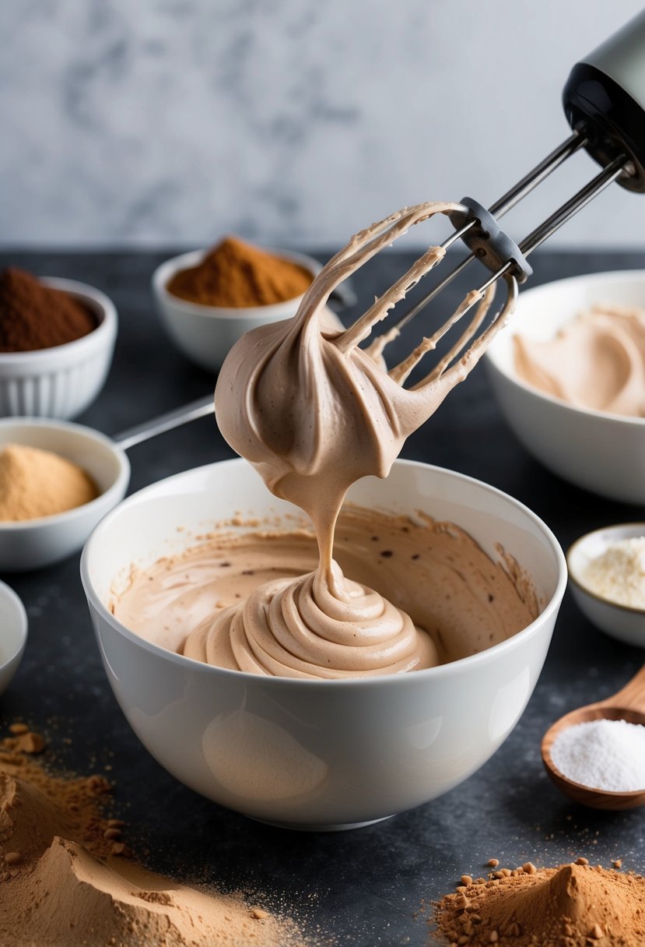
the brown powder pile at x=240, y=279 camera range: 1.071 m
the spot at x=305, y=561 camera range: 0.799 m
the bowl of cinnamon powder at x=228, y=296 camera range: 1.063 m
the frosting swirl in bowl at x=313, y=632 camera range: 0.703 m
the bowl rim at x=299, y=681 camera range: 0.619 m
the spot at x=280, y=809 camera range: 0.658 m
